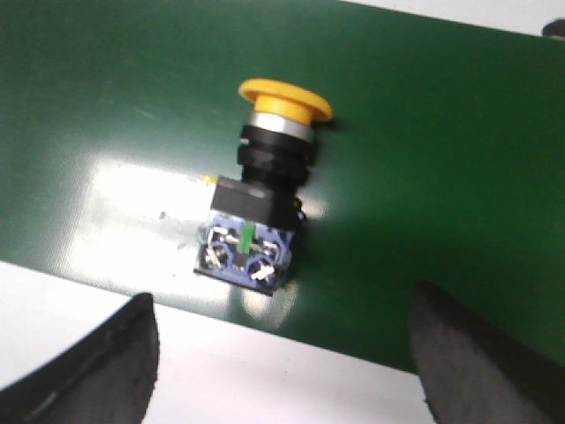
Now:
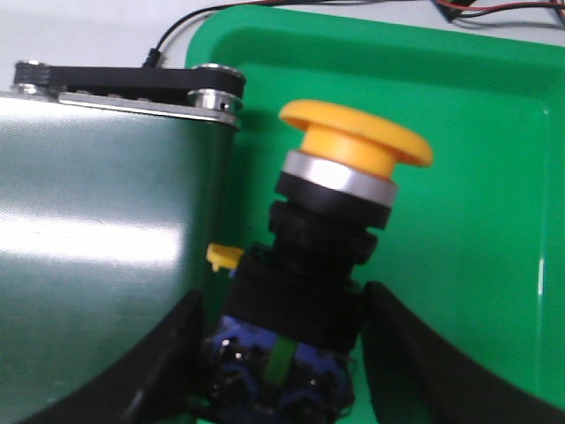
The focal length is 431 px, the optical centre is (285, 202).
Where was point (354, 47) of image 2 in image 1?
out of view
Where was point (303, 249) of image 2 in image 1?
moved
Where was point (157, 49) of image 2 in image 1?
out of view
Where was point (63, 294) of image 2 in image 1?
out of view
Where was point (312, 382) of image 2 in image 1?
moved
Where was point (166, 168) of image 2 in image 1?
out of view
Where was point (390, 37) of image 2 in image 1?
out of view
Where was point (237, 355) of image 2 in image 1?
moved
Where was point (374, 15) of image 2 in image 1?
out of view
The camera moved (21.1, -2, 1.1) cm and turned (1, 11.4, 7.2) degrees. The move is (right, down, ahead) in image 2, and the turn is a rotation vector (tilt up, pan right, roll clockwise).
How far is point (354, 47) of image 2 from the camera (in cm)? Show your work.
Match in image 1: out of view, so can't triangulate
Estimated depth ≈ 25.6 cm
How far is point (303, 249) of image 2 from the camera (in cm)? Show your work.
Match in image 1: it moved, so can't triangulate
Estimated depth ≈ 10.0 cm
